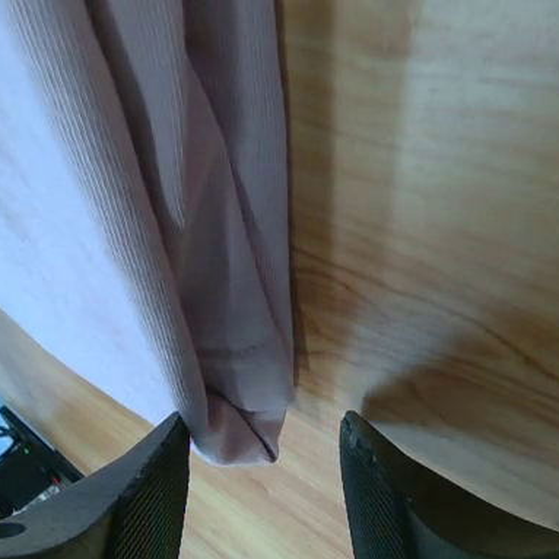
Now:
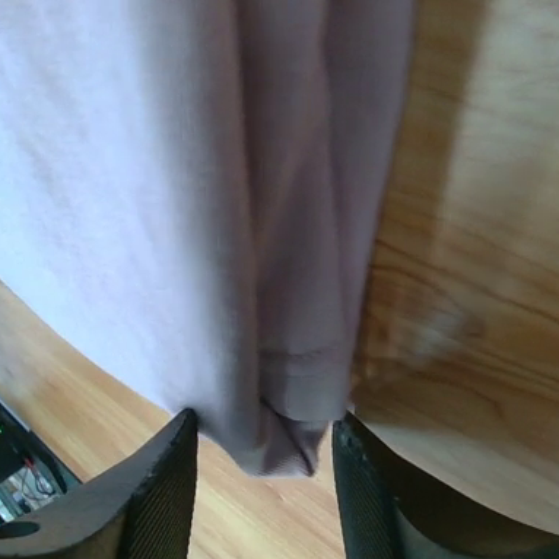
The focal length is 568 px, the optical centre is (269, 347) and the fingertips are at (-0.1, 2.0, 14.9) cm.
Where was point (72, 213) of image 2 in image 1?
[32, 245]
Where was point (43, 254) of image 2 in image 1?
[20, 281]
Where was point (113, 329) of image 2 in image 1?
[83, 340]
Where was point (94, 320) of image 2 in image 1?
[68, 335]
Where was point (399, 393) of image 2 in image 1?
[338, 382]
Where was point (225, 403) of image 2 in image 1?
[175, 396]
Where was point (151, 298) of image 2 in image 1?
[101, 310]
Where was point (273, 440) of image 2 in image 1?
[230, 429]
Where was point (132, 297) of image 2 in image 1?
[88, 311]
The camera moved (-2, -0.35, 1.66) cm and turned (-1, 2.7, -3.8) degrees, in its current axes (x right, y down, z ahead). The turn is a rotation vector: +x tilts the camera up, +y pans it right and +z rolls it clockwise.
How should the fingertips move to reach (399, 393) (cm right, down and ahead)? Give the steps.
Match in image 1: (338, 382)
Lens distortion: small
Corrected for the turn = (338, 382) rotated by (1, -2.7, 3.8) degrees = (309, 376)
Disparity in x = 309 − 399 = -90 px
Pixels from centre = 309 − 269 = 40 px
Depth = (focal length × move right − pixels from centre × move ahead) ÷ disparity = (568 × (-2) − 40 × 1.66) ÷ (-90) = (-1136 − 66.4) ÷ (-90) = -1202.4 ÷ (-90) = 13.4 cm
Right of the camera = (x − centre x) × depth ÷ focal length = (399 − 269) × 13.4 ÷ 568 = 3.1 cm
Down from the camera = (y − centre y) × depth ÷ focal length = (393 − 347) × 13.4 ÷ 568 = 1.1 cm
From the fingertips = (right, down, depth) − fingertips = (3.1, 1.1, 13.4) − (-0.1, 2.0, 14.9) = (3.2, -0.9, -1.5) cm
Between the fingers? maybe
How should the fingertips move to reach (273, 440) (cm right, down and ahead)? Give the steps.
Match in image 1: (230, 429)
Lens distortion: small
Corrected for the turn = (230, 429) rotated by (1, -2.7, 3.8) degrees = (198, 416)
Disparity in x = 198 − 273 = -75 px
Pixels from centre = 198 − 269 = -71 px
Depth = (focal length × move right − pixels from centre × move ahead) ÷ disparity = (568 × (-2) − (-71) × 1.66) ÷ (-75) = (-1136 − (-117.86)) ÷ (-75) = -1018.14 ÷ (-75) = 13.6 cm
Right of the camera = (x − centre x) × depth ÷ focal length = (273 − 269) × 13.6 ÷ 568 = 0.1 cm
Down from the camera = (y − centre y) × depth ÷ focal length = (440 − 347) × 13.6 ÷ 568 = 2.2 cm
From the fingertips = (right, down, depth) − fingertips = (0.1, 2.2, 13.6) − (-0.1, 2.0, 14.9) = (0.2, 0.2, -1.3) cm
Between the fingers? yes
